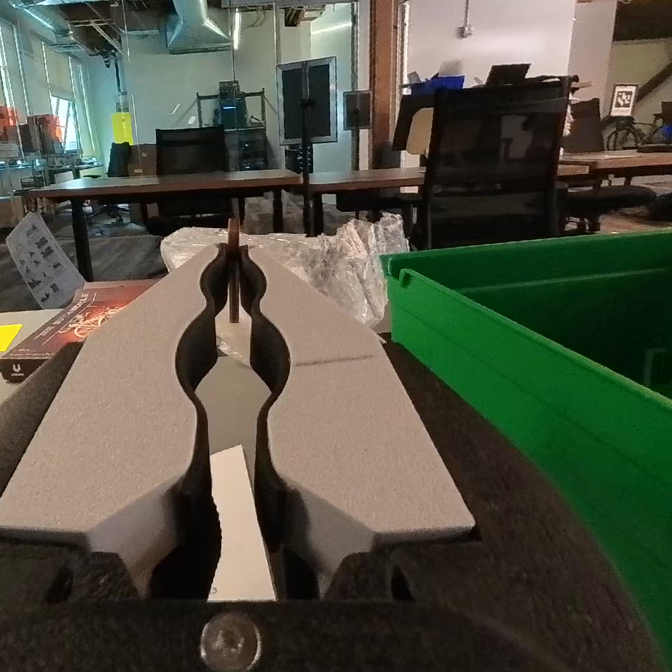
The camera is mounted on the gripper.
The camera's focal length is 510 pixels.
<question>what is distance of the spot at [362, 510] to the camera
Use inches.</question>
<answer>The spot at [362, 510] is at a depth of 2.8 in.</answer>
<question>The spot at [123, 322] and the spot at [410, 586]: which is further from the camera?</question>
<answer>When the spot at [123, 322] and the spot at [410, 586] are compared by camera distance, the farther is the spot at [123, 322].</answer>
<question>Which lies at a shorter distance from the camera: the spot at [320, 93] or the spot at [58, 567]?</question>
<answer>Between the spot at [320, 93] and the spot at [58, 567], the one that comes first in depth is the spot at [58, 567].</answer>
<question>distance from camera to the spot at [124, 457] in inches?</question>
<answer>The depth of the spot at [124, 457] is 2.8 in.</answer>
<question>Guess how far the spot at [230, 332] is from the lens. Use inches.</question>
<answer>Along the camera's viewing axis, the spot at [230, 332] is 14.8 in out.</answer>
